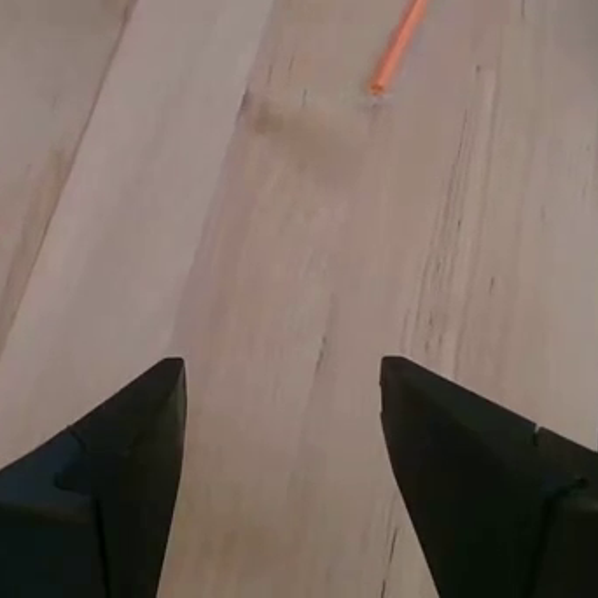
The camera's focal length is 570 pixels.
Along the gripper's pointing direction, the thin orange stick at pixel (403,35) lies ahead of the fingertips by 14.4 centimeters.
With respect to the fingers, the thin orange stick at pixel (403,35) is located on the right.
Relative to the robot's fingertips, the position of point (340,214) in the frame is higher.
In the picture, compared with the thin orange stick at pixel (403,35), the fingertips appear lower.
